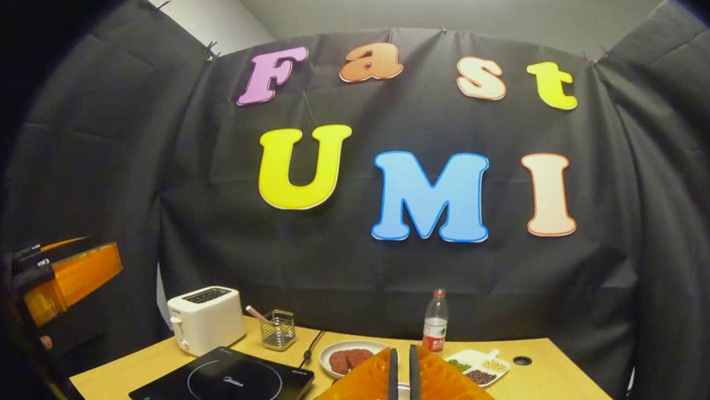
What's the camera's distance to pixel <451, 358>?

about 0.539 m

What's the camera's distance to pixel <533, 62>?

about 0.789 m

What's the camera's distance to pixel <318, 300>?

about 0.785 m

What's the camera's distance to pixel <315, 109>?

about 0.918 m

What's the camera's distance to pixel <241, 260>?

about 0.860 m

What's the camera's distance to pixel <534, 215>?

about 0.680 m

